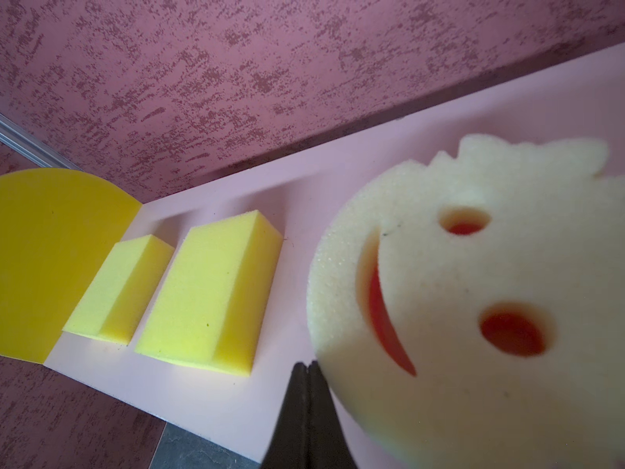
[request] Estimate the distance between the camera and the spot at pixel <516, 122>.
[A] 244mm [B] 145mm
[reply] [B] 145mm
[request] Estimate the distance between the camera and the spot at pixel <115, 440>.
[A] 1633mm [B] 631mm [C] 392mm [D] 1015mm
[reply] [B] 631mm
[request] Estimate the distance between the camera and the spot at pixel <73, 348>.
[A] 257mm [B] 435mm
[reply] [A] 257mm
